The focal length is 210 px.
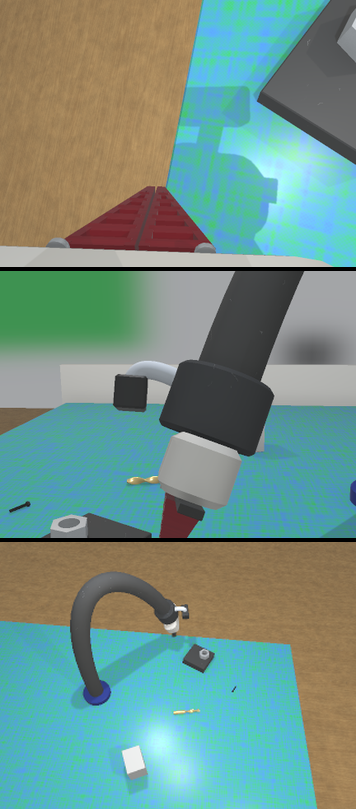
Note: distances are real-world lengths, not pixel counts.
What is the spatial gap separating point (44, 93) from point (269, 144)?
4.837 ft

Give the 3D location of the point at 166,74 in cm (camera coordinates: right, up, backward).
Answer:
(-6.0, 30.3, -109.7)

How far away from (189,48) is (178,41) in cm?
7.2

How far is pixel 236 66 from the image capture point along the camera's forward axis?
0.541 ft

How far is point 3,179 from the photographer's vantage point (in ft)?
4.373

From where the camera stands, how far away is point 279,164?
15.0 centimetres

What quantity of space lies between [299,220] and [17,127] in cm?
162.5

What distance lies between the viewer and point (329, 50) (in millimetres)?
124

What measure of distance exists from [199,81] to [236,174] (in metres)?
0.078

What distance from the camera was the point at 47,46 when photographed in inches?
52.39

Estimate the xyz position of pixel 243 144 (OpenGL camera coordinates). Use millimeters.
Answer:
(49, -9, -158)

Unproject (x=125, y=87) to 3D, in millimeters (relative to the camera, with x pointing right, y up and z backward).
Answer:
(-283, 248, -1154)

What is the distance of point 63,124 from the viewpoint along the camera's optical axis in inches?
49.09

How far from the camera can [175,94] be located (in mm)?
1074

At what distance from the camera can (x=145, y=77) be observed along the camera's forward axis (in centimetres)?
112.9

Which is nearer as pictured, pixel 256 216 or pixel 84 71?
pixel 256 216

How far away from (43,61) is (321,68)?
157.6 cm

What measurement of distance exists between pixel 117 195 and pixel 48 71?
34.66 inches

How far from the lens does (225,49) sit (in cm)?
16.8
